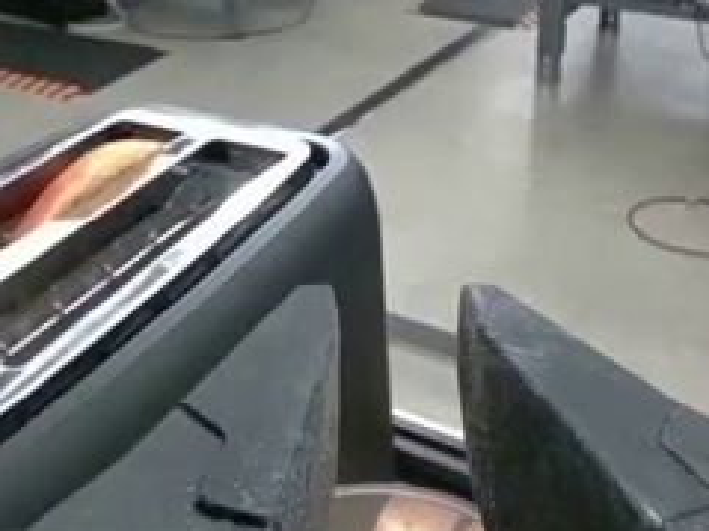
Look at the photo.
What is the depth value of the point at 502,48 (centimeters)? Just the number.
315.2
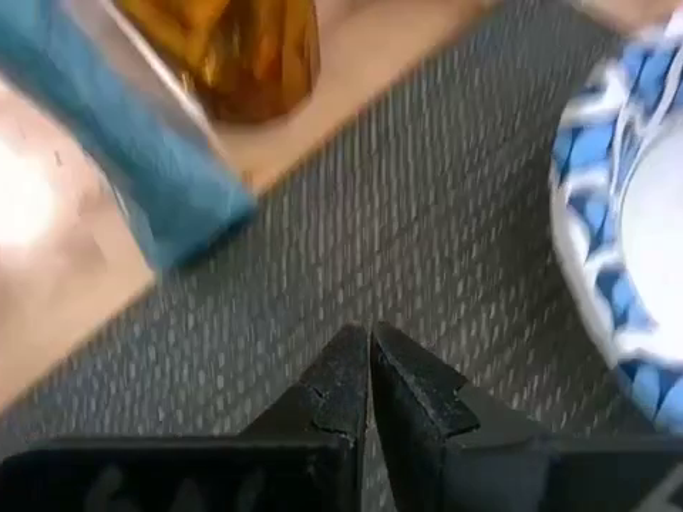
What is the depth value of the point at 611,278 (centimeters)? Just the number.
13.0
